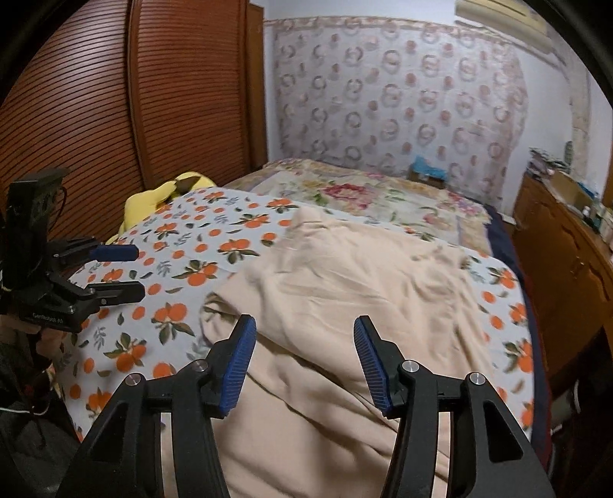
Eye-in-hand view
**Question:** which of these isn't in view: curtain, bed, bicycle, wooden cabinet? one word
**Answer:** Bicycle

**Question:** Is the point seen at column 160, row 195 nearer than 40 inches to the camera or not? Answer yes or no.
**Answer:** Yes.

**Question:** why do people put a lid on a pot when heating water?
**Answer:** The lid traps heat and steam so the water boils sooner.

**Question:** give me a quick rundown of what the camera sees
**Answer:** A bedroom with a large bed and a rumpled beige cloth spread across it. Black gripper arms with blue tips reach in from the bottom and the left. Behind the bed are a patterned curtain and wooden furniture on both sides.

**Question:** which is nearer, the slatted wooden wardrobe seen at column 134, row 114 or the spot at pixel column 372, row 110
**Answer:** The slatted wooden wardrobe seen at column 134, row 114, I think.

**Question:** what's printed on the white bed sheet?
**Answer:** oranges with green leaves

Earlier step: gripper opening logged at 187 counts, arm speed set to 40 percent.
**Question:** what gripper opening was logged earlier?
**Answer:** The gripper opening was logged at 187 counts.

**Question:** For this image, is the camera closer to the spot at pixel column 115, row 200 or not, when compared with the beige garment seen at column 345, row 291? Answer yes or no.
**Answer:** No.

